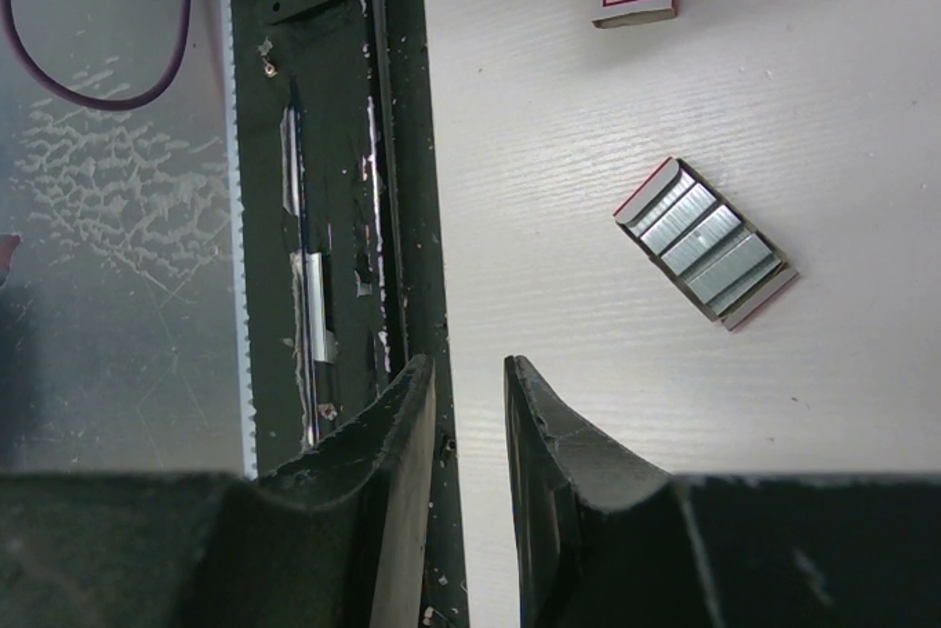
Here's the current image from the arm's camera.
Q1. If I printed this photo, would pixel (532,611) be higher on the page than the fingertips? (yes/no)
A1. No

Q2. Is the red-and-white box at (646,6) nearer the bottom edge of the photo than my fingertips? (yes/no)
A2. No

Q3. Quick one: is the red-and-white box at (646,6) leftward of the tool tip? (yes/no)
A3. No

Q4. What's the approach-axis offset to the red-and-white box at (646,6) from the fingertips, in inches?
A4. 8

